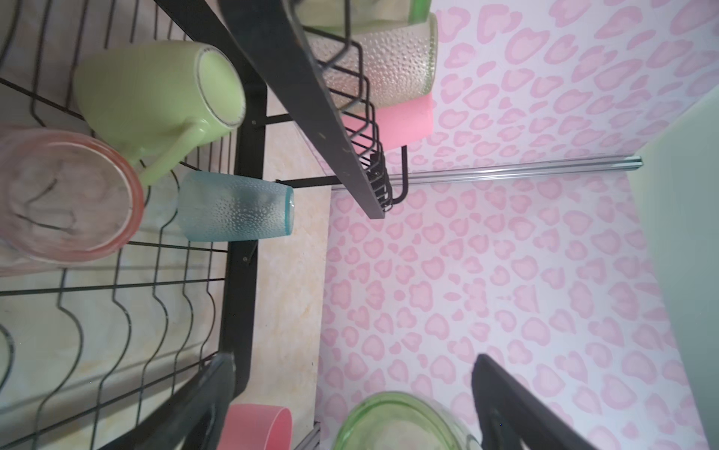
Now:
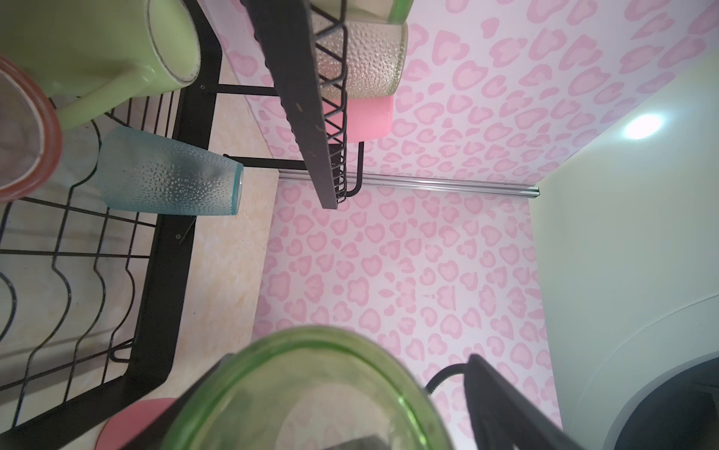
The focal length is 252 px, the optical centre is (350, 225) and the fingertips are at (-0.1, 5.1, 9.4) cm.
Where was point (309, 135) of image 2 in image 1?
[339, 157]
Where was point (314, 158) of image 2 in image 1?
[349, 177]
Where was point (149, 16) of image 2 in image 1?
[199, 78]
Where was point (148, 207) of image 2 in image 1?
[218, 237]
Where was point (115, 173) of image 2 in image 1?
[190, 211]
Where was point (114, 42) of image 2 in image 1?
[176, 107]
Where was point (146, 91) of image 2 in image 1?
[205, 140]
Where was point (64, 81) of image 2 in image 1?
[147, 145]
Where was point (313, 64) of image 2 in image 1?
[324, 94]
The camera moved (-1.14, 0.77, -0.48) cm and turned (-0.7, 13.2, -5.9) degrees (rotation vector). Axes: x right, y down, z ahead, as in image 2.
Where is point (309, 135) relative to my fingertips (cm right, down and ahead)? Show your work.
Match in image 1: (339, 157)
Lens distortion: small
Without the rotation = (339, 157) rotated by (0.7, -13.2, 5.9) degrees = (287, 147)
Parallax in x = 287 - 309 = -22 px
Pixels from centre = 287 - 350 = -63 px
Depth = (focal length * move right - pixels from centre * move ahead) / parallax = (252 * (-1.14) - (-63) * (-0.48)) / (-22) = (-287.28 - 30.24) / (-22) = -317.52 / (-22) = 14.4 cm
Right of the camera ~ -2.3 cm
Down from the camera ~ -4.8 cm
From the fingertips = (right, down, depth) - fingertips = (-2.3, -4.8, 14.4) - (-0.1, 5.1, 9.4) = (-2.2, -9.9, 5.0) cm
Between the fingers? no
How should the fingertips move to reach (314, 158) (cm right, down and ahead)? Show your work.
Match in image 1: (349, 177)
Lens distortion: small
Without the rotation = (349, 177) rotated by (0.7, -13.2, 5.9) degrees = (295, 170)
Parallax in x = 295 - 314 = -19 px
Pixels from centre = 295 - 350 = -55 px
Depth = (focal length * move right - pixels from centre * move ahead) / parallax = (252 * (-1.14) - (-55) * (-0.48)) / (-19) = (-287.28 - 26.4) / (-19) = -313.68 / (-19) = 16.5 cm
Right of the camera ~ -2.3 cm
Down from the camera ~ -4.1 cm
From the fingertips = (right, down, depth) - fingertips = (-2.3, -4.1, 16.5) - (-0.1, 5.1, 9.4) = (-2.2, -9.2, 7.1) cm
Between the fingers? no
